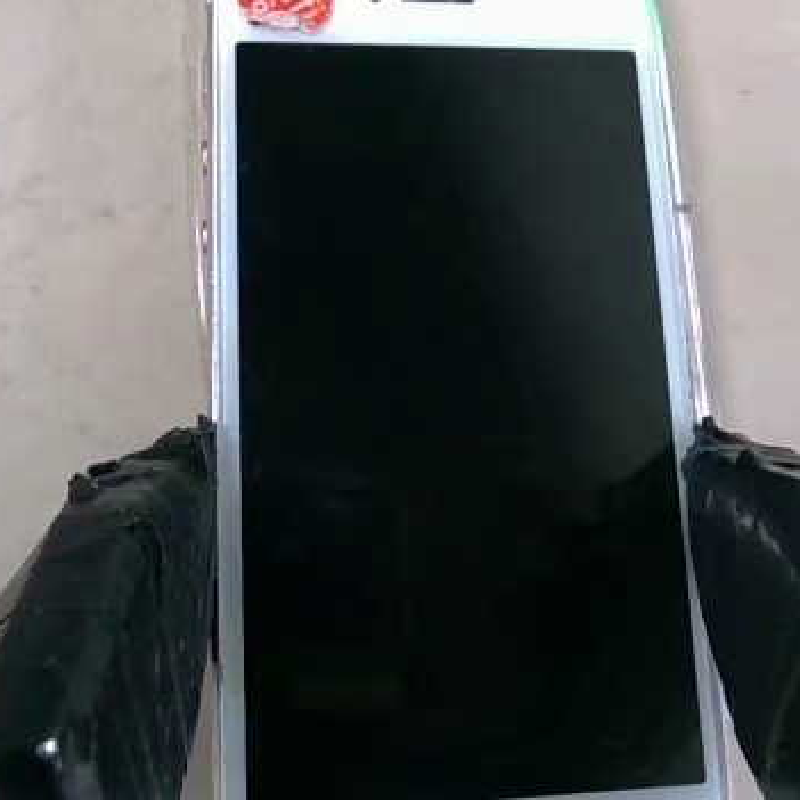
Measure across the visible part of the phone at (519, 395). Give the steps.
Physical size ≈ 5.8 cm
Edges: (210, 404), (702, 391)
Size in pixels = √((702 − 210)² + (404 − 391)²) = 492 px
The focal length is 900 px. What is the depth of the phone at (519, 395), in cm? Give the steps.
Depth = focal length × physical size / size in pixels = 900 × 5.8 / 492 = 10.6 cm
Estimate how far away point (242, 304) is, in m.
0.10
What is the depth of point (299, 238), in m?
0.10
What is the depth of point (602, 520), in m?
0.10
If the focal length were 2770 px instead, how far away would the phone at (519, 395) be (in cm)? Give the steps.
Depth = focal length × physical size / size in pixels = 2770 × 5.8 / 492 = 32.7 cm
